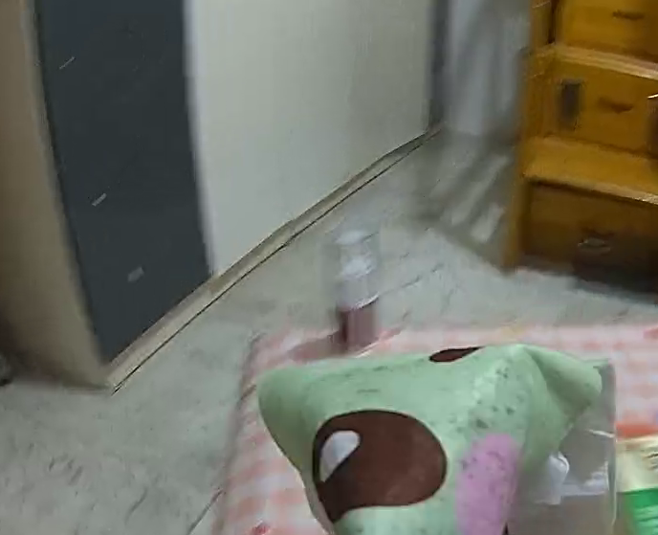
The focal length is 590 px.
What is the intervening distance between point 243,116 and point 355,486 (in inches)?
54.06

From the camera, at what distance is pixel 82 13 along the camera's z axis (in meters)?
0.88

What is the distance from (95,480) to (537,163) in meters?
1.23

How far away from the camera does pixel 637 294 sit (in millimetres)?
1364

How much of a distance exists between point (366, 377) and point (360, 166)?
1.98m

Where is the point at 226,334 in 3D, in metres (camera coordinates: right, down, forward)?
(-0.230, 0.143, 1.294)

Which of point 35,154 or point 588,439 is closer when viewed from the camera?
point 588,439

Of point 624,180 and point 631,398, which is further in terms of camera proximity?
point 624,180

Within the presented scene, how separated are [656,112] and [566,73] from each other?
0.28 m

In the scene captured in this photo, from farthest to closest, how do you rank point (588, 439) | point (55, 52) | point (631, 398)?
point (55, 52)
point (631, 398)
point (588, 439)

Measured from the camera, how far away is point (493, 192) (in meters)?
2.03

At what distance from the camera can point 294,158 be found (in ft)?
5.35

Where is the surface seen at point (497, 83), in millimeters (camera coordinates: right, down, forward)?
(763, -897, 2642)

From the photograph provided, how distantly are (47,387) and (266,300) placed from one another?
0.56 metres

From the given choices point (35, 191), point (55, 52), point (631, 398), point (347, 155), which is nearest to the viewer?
point (631, 398)

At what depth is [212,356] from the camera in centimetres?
122.3

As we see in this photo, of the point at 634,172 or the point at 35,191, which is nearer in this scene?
the point at 35,191

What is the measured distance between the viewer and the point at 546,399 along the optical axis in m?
0.10

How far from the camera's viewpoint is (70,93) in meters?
0.91

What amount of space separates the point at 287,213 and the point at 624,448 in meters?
1.47

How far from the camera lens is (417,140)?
2523 mm

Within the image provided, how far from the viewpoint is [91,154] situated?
983 mm

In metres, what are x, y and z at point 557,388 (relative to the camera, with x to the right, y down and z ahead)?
(0.043, 0.022, 0.103)
